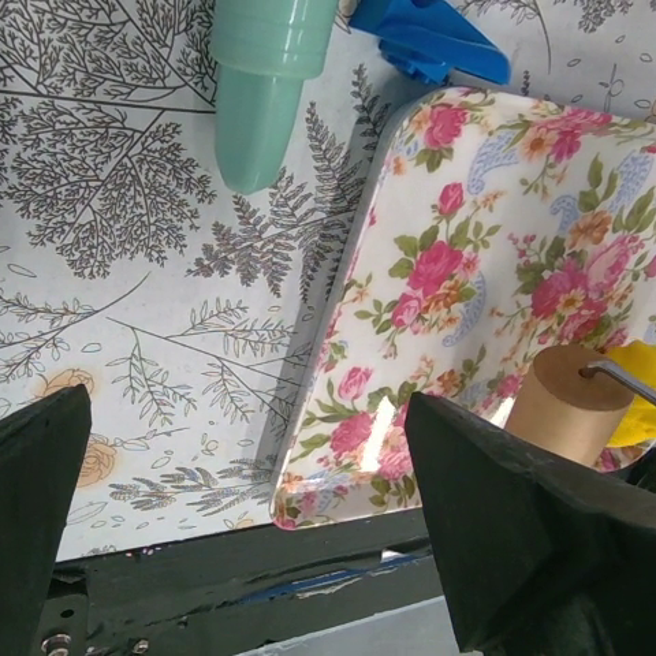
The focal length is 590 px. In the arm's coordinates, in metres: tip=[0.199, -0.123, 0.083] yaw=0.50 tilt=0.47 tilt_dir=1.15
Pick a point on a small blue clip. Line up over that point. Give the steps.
Small blue clip: pixel (433, 44)
Spot straight below the gripper: (167, 276)
Offset right in the image ~ 0.079 m
Offset up in the image ~ 0.074 m
Image right, in the arm's axes = (cos(yaw), sin(yaw)) = (cos(0.50), sin(0.50)) = (0.878, 0.479)
Image up, in the arm's axes = (-sin(yaw), cos(yaw)) = (-0.479, 0.878)
Move = offset right * image right + offset up * image up = 0.079 * (0.878, 0.479) + 0.074 * (-0.479, 0.878) = (0.034, 0.103) m
Target = tip + move = (0.199, -0.123) + (0.034, 0.103) = (0.233, -0.020) m
Distance to move = sqrt(0.034**2 + 0.103**2) = 0.108 m
Already lined up (within 0.02 m)? 0.108 >= 0.02, so no
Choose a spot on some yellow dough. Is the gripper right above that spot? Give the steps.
Yellow dough: pixel (655, 365)
Spot straight below the gripper: (167, 276)
Offset right in the image ~ 0.232 m
Offset up in the image ~ -0.074 m
Image right, in the arm's axes = (cos(yaw), sin(yaw)) = (cos(0.50), sin(0.50)) = (0.878, 0.479)
Image up, in the arm's axes = (-sin(yaw), cos(yaw)) = (-0.479, 0.878)
Move = offset right * image right + offset up * image up = 0.232 * (0.878, 0.479) + (-0.074) * (-0.479, 0.878) = (0.239, 0.046) m
Target = tip + move = (0.199, -0.123) + (0.239, 0.046) = (0.438, -0.077) m
Distance to move = sqrt(0.239**2 + 0.046**2) = 0.243 m
Lined up (within 0.02 m)? 0.243 >= 0.02, so no
